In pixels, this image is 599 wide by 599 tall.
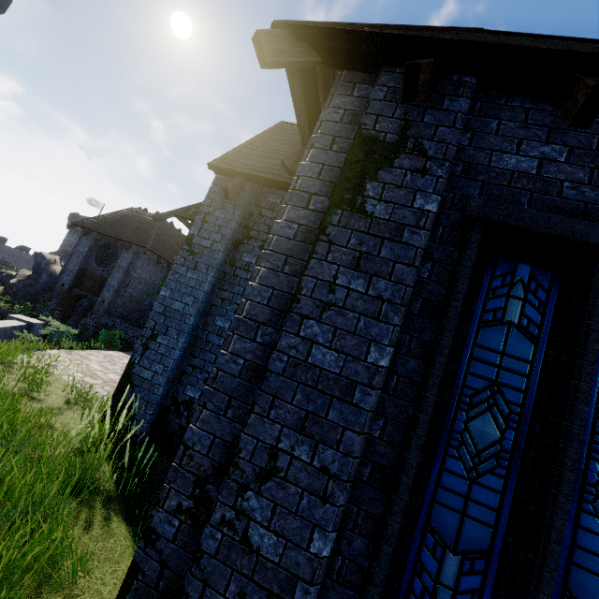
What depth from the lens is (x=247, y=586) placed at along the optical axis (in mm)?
2283

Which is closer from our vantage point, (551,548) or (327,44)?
(551,548)

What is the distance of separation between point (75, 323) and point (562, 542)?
27.6 m

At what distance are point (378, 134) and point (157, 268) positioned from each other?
23326 mm

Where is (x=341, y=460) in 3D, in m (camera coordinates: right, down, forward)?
(0.33, 1.29, 2.38)

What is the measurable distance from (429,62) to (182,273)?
18.1 feet

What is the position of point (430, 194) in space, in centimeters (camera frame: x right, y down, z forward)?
(122, -99, 280)

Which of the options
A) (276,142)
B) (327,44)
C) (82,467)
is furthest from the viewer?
(276,142)

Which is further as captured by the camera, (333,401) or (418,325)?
(418,325)

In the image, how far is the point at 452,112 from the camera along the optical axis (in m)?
2.97

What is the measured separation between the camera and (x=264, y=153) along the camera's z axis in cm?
735

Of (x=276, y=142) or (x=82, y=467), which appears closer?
(x=82, y=467)

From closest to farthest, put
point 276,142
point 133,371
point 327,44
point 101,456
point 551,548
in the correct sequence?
point 551,548
point 327,44
point 101,456
point 133,371
point 276,142

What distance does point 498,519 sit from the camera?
2393 mm

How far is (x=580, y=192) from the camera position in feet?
9.15

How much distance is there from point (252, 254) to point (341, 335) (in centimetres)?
437

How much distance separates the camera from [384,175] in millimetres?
2928

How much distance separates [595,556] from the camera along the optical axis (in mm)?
2242

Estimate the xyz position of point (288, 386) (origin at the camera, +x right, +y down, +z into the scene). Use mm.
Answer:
(-93, 749, 2592)

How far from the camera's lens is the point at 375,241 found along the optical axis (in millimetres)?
2779

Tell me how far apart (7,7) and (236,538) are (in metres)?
35.0

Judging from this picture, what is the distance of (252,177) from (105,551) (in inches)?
248

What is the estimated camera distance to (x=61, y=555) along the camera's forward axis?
8.96ft
